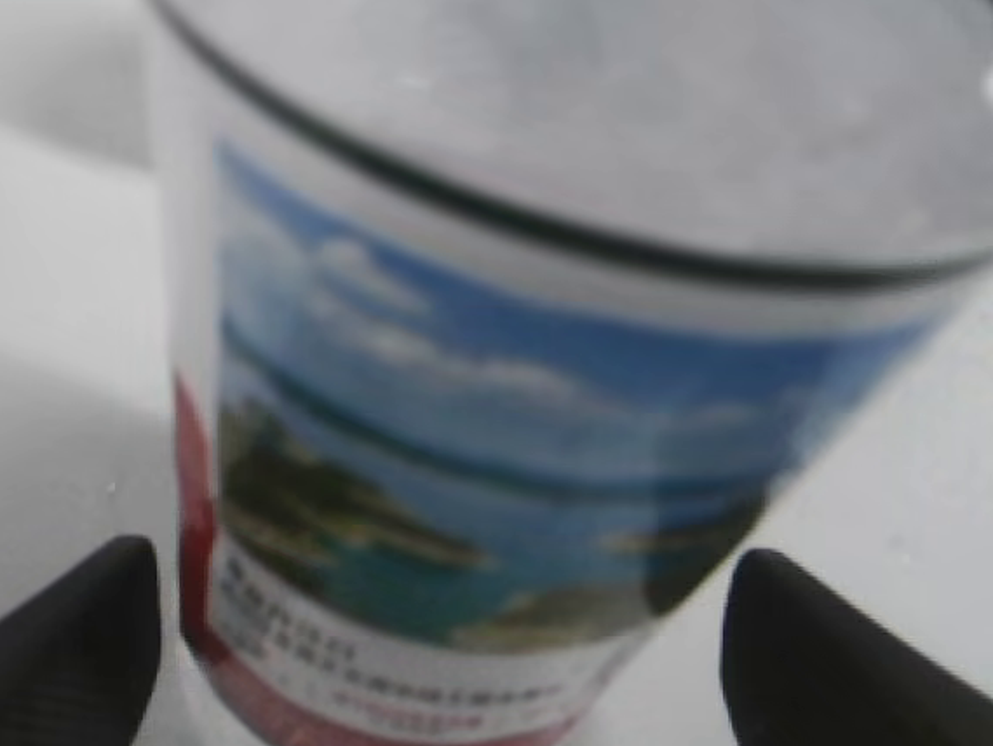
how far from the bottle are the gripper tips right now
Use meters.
0.108
